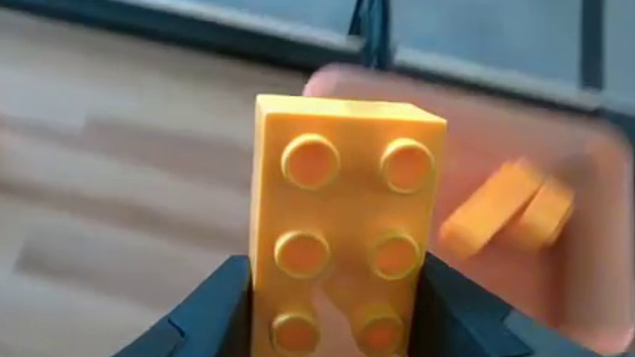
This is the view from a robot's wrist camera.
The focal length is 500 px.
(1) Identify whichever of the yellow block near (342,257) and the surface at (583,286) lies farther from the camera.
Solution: Looks like the surface at (583,286).
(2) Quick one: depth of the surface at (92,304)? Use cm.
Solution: Approximately 28.8 cm.
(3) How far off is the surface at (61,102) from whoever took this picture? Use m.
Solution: Estimated at 0.336 m.
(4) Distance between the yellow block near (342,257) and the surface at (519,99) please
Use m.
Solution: ~0.309 m
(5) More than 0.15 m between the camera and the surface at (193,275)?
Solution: Yes
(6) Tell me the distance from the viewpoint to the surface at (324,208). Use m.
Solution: Estimated at 0.087 m.
